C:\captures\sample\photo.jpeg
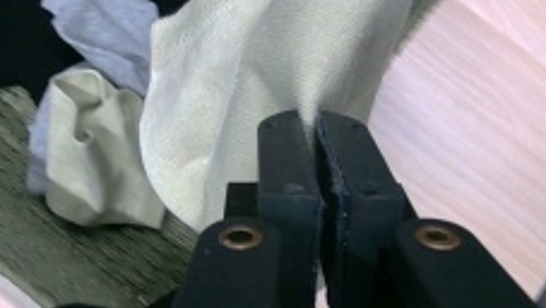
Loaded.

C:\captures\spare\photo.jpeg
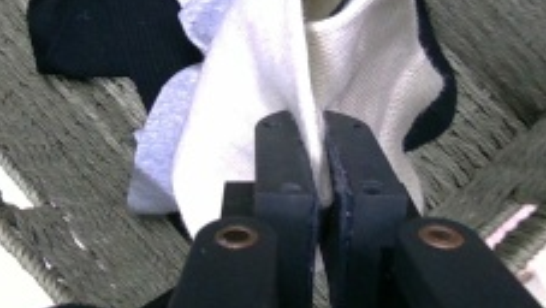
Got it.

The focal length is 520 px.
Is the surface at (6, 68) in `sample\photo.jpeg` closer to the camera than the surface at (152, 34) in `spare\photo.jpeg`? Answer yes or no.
no
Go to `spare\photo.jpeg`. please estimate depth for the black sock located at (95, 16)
~0.306 meters
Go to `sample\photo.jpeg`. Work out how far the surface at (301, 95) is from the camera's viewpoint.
~0.121 meters
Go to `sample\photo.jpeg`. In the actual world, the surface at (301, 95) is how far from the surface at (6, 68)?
~0.310 meters
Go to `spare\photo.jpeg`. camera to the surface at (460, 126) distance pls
~0.310 meters
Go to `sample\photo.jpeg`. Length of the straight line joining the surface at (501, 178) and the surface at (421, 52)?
~0.111 meters
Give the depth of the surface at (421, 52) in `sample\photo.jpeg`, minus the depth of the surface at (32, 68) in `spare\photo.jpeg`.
0.072 meters
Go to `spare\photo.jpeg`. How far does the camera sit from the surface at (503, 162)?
~0.289 meters
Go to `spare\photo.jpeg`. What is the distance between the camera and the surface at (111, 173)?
~0.321 meters
